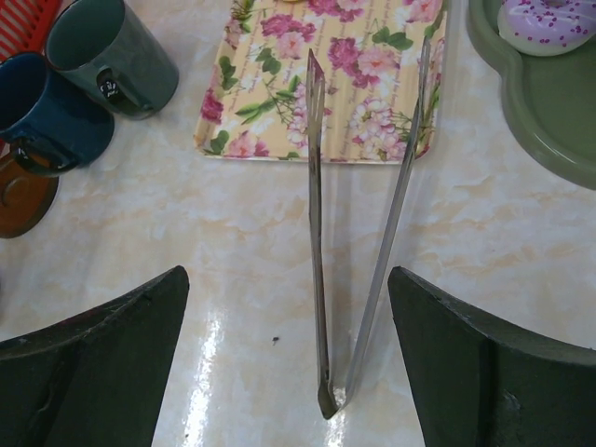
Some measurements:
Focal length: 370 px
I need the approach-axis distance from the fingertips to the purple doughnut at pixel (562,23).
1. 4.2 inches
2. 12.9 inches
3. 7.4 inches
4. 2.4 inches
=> 3
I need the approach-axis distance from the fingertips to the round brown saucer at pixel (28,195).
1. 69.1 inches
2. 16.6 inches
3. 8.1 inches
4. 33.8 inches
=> 3
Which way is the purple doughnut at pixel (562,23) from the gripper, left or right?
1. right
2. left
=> 1
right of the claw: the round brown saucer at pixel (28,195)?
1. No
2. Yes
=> 1
